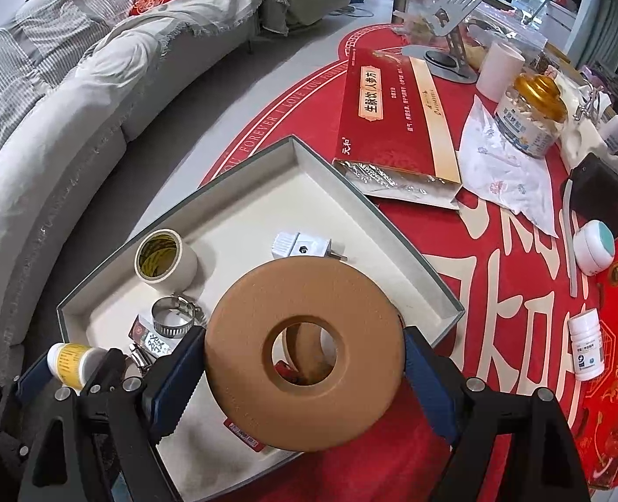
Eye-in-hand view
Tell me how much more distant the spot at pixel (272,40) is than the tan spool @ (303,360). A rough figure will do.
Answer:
1068mm
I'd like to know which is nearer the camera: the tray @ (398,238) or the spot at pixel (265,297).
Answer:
The spot at pixel (265,297)
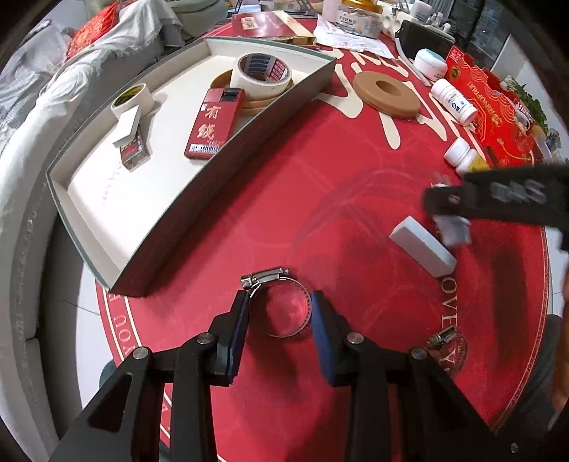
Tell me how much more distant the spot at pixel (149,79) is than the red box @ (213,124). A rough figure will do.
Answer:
38mm
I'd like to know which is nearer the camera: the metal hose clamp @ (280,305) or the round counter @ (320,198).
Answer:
The metal hose clamp
